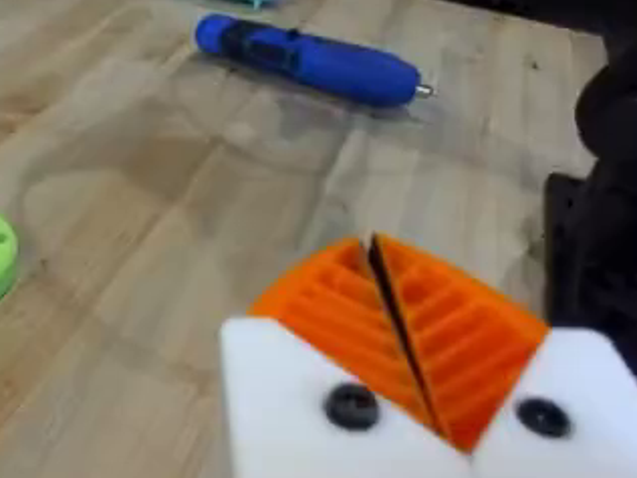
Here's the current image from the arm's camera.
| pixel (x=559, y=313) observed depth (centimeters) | 46.0 |
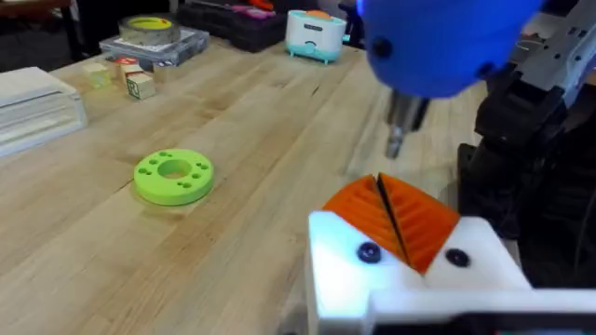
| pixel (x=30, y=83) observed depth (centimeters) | 44.7 |
